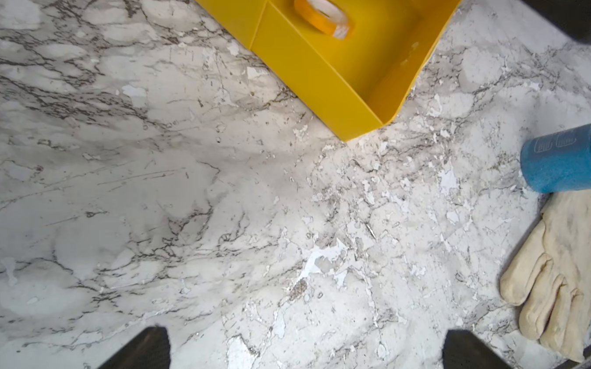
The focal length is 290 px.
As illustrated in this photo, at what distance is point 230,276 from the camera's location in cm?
22.2

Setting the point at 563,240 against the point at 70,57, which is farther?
the point at 563,240

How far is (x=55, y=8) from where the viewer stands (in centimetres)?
20.2

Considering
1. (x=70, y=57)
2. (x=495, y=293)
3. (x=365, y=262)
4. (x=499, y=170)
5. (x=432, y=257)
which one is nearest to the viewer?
(x=70, y=57)

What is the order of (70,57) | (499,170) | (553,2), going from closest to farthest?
1. (553,2)
2. (70,57)
3. (499,170)

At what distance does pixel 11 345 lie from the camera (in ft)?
0.584

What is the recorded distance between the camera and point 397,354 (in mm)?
261

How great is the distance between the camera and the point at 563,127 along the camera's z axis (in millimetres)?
386

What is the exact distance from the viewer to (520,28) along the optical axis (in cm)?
37.8

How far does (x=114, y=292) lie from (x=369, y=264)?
195 mm

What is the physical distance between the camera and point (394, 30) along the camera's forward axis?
0.966ft

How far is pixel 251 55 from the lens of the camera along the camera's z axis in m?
0.246

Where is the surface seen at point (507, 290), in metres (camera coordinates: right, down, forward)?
(0.221, 0.103, 0.301)

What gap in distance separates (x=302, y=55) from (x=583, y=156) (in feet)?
0.986

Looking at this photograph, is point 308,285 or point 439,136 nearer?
point 308,285

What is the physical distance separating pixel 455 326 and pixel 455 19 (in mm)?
317

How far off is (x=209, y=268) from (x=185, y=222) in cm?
3.6

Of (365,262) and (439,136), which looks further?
(439,136)

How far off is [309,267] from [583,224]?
0.371m

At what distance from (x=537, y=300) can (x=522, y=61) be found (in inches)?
10.95

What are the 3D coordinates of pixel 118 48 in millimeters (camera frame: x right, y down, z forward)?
(-126, -91, 213)

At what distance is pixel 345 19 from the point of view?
0.255 meters

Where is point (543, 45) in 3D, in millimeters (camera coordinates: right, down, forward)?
(343, -181, 391)
